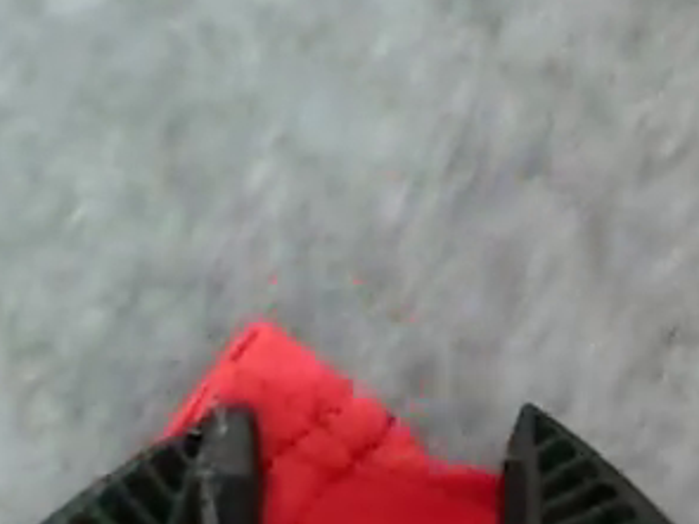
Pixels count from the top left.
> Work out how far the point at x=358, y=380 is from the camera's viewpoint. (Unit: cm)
About 12.3 cm.
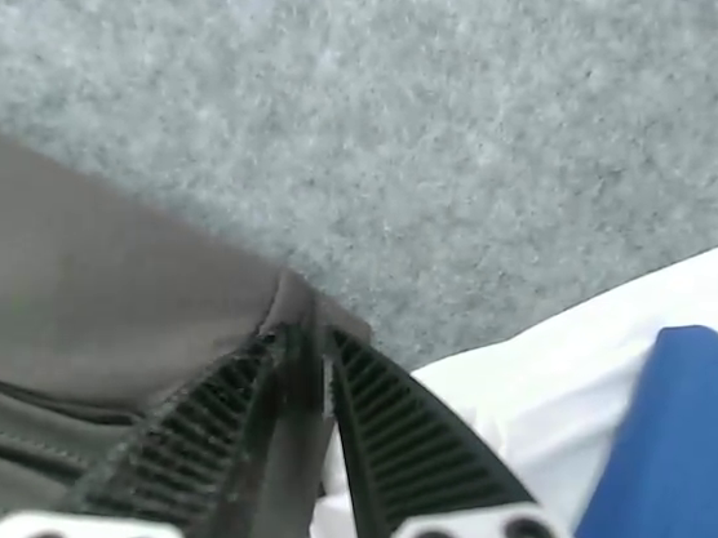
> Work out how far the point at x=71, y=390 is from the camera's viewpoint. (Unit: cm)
About 12.2 cm.
